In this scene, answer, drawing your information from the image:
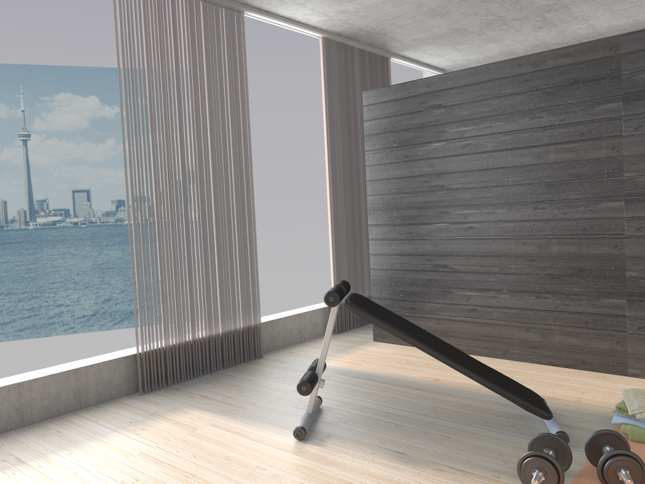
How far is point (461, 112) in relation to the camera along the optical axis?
4168 millimetres

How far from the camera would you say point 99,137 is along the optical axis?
3107cm

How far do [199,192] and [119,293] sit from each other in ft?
97.7

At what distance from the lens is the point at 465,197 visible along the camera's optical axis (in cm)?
420

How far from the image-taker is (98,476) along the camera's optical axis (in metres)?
2.52

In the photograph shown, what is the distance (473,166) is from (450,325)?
1239mm

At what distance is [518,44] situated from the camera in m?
5.75

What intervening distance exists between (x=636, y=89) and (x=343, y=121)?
257 centimetres

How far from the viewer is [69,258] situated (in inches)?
1212

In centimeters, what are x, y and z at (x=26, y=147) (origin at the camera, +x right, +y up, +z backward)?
(-1586, 504, -2990)

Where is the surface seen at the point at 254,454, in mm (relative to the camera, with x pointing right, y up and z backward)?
(-327, -1016, -2670)

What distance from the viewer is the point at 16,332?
3003 cm

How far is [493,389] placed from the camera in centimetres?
269

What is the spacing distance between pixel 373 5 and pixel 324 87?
872 mm

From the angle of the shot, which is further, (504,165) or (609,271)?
(504,165)

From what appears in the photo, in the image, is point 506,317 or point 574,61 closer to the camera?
point 574,61

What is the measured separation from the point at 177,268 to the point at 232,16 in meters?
1.96

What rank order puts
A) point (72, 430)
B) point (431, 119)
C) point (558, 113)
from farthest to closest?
point (431, 119)
point (558, 113)
point (72, 430)

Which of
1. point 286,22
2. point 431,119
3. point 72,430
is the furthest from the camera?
point 286,22

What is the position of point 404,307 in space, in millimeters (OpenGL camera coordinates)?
(675, -540, -4623)

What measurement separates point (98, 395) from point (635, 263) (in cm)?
347

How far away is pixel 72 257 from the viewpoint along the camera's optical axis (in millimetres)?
30829

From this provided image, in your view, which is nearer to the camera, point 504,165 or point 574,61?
point 574,61
